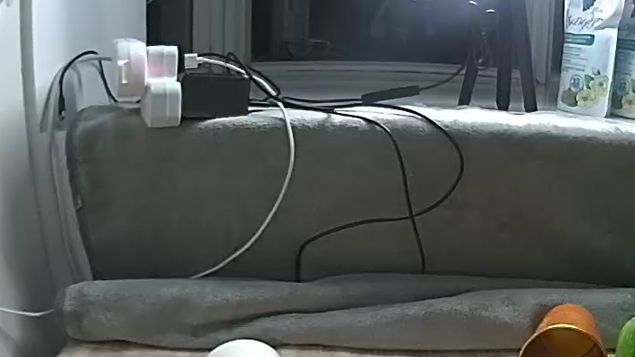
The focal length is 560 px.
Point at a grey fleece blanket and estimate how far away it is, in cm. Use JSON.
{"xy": [454, 201], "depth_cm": 49.8}
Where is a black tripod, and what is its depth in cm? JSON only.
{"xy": [499, 39], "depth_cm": 52.4}
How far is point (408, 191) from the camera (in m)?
0.493
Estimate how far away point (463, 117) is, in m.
0.488
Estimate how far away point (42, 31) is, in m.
0.450
